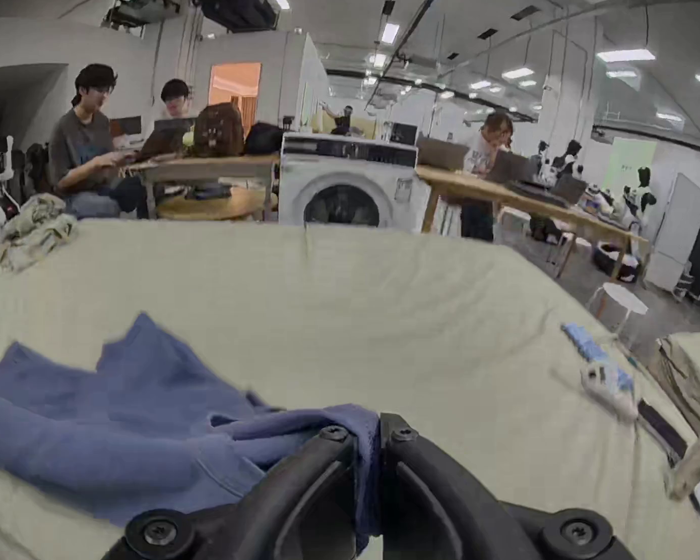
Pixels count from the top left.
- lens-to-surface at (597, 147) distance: 415.6 centimetres
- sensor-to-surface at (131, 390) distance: 23.8 centimetres
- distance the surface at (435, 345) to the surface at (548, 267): 279.4 centimetres
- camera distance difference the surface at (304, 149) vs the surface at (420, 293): 57.0 centimetres
